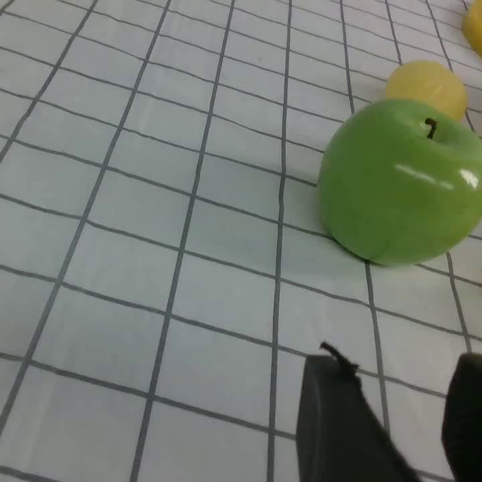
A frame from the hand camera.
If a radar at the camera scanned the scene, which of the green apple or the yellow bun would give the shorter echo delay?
The green apple
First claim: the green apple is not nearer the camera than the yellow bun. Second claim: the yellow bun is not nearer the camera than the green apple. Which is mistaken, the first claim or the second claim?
The first claim
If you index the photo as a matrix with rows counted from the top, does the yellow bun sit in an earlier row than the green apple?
Yes
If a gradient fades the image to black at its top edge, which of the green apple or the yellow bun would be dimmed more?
The yellow bun
